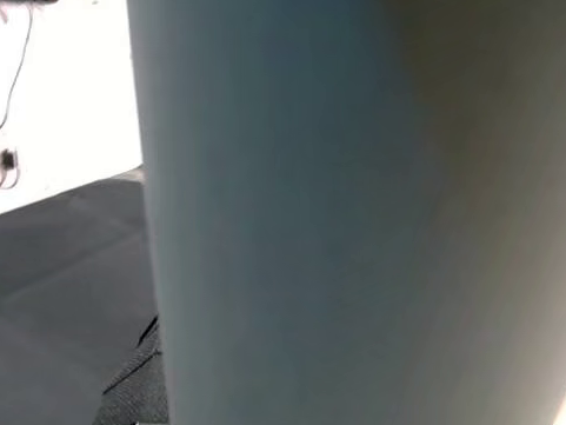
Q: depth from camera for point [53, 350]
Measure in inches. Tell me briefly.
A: In this image, the depth of point [53, 350] is roughly 15.0 in.
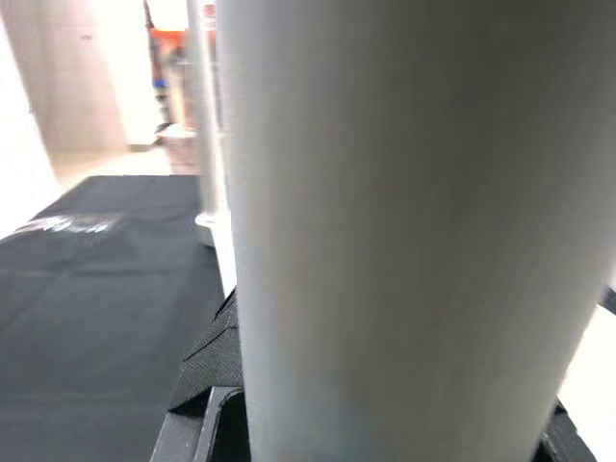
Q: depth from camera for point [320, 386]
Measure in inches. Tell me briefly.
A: In this image, the depth of point [320, 386] is roughly 2.2 in.
